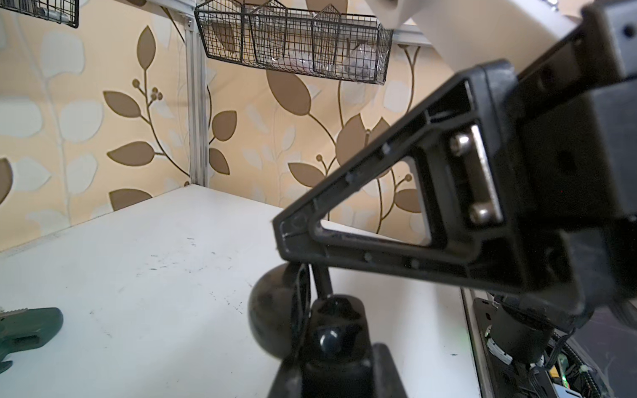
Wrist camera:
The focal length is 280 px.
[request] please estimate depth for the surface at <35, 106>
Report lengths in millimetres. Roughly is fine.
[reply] 496
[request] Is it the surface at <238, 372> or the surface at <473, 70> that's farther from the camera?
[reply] surface at <238, 372>
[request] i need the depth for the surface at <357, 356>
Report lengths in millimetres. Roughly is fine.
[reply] 81
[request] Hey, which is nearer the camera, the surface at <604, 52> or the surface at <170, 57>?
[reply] surface at <604, 52>
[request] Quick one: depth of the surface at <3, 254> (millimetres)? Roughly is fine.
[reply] 464
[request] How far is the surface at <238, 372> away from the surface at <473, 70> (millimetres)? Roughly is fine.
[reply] 348
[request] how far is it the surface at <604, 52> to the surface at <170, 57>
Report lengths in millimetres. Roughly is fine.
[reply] 826
